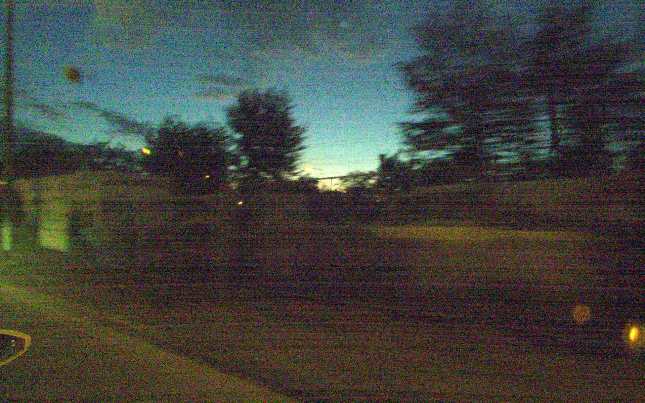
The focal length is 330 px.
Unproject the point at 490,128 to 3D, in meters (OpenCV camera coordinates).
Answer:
(7.42, -3.36, 14.57)

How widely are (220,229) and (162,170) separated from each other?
56.5 ft

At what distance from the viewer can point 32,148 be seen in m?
38.6

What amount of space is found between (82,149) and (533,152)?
37.2 metres

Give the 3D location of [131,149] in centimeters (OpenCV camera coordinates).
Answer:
(-2042, -598, 3517)

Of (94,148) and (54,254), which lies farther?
(94,148)

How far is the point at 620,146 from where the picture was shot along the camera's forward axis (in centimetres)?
1361

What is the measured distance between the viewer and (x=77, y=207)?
11.3m

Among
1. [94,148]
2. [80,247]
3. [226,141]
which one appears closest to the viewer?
[80,247]

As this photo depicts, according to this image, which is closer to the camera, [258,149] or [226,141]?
[258,149]

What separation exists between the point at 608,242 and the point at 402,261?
2.26m

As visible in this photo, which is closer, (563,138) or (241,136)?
(563,138)

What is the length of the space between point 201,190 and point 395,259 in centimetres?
1957

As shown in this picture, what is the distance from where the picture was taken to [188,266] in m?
7.29

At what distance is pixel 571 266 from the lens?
144 inches

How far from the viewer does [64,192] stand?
1189 centimetres

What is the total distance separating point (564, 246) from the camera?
373 cm

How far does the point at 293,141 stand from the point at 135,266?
15.6 m

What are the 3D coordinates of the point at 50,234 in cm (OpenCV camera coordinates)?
(-916, 88, 1112)

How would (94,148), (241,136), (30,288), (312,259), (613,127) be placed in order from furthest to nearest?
(94,148) > (241,136) > (613,127) > (30,288) > (312,259)

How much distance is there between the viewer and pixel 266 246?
20.3 feet

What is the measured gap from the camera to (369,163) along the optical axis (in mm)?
25983

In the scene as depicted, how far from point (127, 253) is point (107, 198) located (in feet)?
11.6
